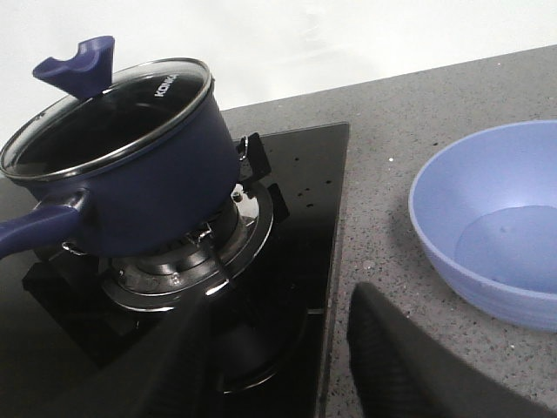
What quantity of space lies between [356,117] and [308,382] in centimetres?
33.3

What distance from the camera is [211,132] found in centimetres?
30.7

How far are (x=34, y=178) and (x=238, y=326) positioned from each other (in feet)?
0.571

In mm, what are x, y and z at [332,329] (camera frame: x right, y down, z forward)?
(36, 93, 306)

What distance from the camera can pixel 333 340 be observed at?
0.299m

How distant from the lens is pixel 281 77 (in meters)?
0.591

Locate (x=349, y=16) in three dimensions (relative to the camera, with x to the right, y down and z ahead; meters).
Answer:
(0.083, -0.226, 0.528)

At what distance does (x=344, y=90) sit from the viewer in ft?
1.899

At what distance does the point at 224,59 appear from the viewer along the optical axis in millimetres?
582

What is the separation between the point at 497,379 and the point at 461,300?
2.21 inches

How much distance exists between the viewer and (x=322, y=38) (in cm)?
55.0

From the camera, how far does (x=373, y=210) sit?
1.269 ft

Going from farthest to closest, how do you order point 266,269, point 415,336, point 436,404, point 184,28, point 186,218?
point 184,28 > point 266,269 > point 186,218 > point 415,336 > point 436,404

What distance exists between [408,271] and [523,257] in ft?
0.252

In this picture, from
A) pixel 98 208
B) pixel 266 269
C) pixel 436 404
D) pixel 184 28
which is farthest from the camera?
pixel 184 28

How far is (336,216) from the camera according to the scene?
38.7 centimetres

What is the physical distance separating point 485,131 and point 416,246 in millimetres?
100

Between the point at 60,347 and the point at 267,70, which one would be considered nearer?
the point at 60,347

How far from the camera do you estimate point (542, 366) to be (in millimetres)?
246

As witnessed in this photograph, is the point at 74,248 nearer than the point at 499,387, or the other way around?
the point at 499,387

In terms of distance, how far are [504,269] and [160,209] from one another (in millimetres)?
238

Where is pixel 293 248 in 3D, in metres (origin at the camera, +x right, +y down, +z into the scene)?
(0.010, 0.043, 0.372)

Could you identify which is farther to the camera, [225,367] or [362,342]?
[225,367]
